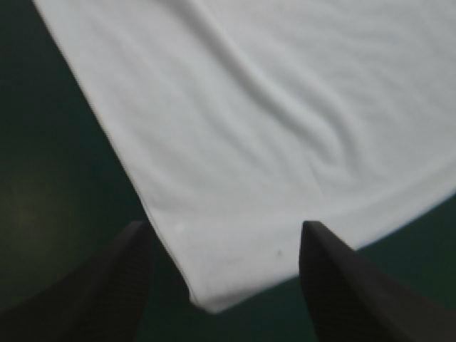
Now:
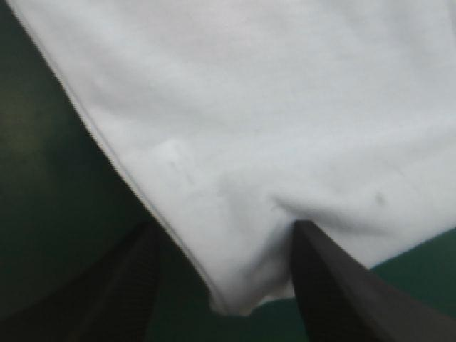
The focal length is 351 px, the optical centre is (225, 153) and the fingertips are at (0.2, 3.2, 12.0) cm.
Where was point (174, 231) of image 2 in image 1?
[178, 263]
